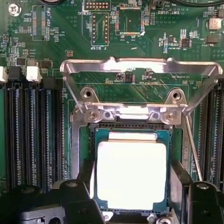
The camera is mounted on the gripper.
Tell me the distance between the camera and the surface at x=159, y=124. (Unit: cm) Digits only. 16
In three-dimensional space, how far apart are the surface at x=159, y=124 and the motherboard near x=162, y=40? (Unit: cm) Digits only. 5
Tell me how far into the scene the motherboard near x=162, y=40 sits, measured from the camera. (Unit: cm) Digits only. 15
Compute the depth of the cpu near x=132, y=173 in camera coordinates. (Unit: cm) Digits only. 15
